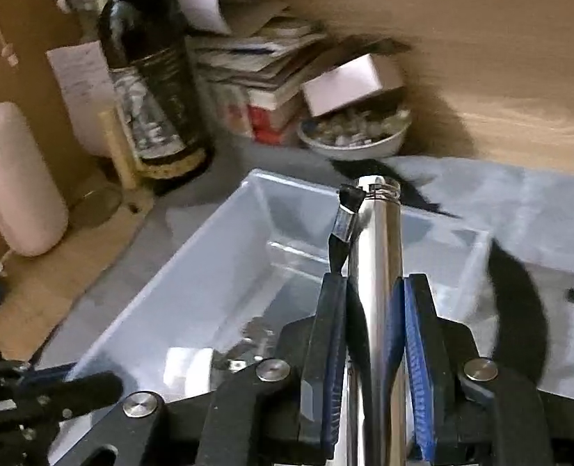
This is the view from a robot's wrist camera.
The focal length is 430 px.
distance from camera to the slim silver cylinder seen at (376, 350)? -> 10.6cm
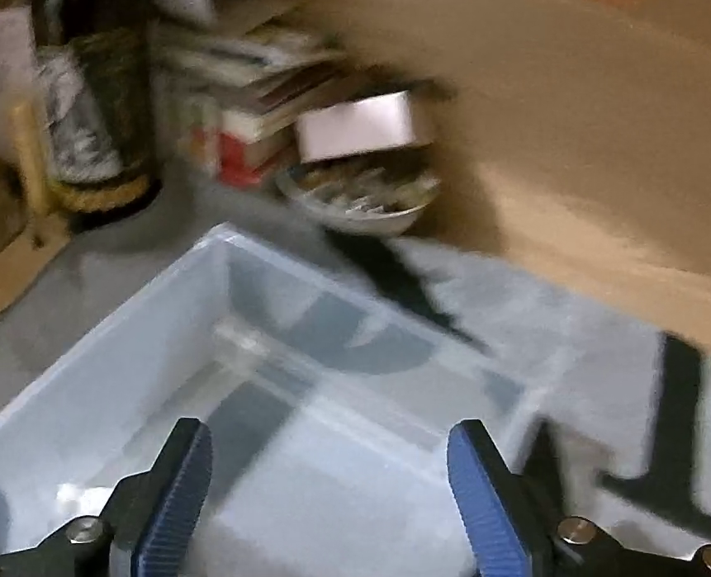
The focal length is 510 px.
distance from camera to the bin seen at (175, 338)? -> 23.3cm
